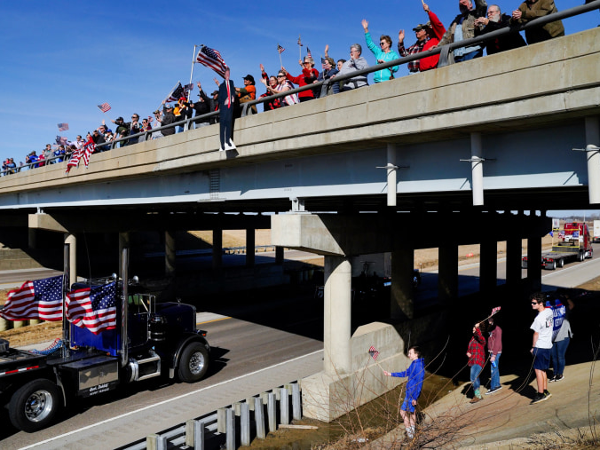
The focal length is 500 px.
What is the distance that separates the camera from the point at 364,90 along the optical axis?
397 inches

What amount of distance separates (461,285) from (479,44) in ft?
97.3

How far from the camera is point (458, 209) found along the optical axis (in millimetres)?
23057

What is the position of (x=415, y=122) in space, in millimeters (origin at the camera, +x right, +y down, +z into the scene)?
(2101, -1870, 9180)

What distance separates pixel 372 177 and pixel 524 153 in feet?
10.9

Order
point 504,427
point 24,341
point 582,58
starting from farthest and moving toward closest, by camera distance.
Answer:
point 24,341 > point 504,427 > point 582,58

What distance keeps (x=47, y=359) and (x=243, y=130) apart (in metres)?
7.09

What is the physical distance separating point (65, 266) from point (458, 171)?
9.24 meters

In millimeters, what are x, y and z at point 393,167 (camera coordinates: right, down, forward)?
(1883, -1163, 10167)

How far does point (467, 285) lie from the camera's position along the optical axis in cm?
3670

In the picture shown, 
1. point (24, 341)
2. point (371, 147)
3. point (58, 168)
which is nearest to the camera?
point (371, 147)

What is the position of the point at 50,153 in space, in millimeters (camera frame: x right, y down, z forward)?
(-15492, -4407, 30713)

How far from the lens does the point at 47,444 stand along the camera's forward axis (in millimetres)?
9715

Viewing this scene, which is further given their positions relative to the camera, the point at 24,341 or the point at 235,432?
the point at 24,341

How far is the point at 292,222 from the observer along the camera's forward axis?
11.9 meters

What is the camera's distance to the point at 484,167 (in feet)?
29.4

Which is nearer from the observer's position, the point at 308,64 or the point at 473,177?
the point at 473,177

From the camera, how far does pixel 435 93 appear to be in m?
8.86

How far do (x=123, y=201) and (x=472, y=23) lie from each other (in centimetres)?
1554

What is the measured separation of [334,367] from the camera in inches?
451

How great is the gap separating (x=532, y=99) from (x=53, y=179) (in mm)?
23510

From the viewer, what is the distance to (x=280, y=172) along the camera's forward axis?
43.0ft

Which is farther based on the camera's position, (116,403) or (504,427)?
(116,403)
